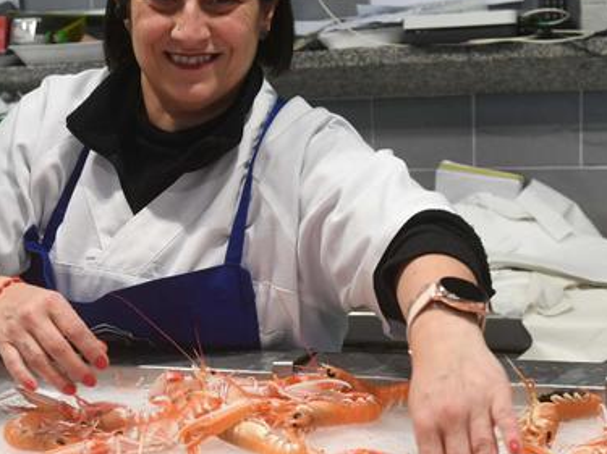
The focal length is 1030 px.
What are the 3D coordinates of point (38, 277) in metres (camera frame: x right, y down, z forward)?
(-0.55, 0.10, 2.12)

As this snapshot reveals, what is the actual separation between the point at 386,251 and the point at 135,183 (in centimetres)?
60

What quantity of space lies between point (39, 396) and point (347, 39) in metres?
1.83

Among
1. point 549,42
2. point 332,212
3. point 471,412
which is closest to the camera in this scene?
point 471,412

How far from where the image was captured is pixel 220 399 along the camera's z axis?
58.1 inches

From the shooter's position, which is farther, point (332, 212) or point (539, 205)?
point (539, 205)

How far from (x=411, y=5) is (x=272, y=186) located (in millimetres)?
1631

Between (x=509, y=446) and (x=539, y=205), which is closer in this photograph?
(x=509, y=446)

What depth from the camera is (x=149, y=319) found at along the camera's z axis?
1931 millimetres

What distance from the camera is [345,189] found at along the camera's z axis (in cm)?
184

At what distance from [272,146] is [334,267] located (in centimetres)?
29

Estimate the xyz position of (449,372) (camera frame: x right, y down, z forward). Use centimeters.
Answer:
(17, 17, 120)

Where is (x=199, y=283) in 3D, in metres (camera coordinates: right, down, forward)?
(-0.20, 0.11, 1.93)

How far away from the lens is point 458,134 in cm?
350

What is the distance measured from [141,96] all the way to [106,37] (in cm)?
20

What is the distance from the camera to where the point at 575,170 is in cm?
340

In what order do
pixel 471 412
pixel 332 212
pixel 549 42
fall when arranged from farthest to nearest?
pixel 549 42 > pixel 332 212 > pixel 471 412

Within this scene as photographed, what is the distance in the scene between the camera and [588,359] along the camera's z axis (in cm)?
264

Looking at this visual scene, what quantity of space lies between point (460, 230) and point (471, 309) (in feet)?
0.95

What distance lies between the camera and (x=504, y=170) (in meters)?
3.48

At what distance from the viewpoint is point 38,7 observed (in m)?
3.76

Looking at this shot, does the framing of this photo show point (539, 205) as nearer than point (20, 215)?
No

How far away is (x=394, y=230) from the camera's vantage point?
1.66m
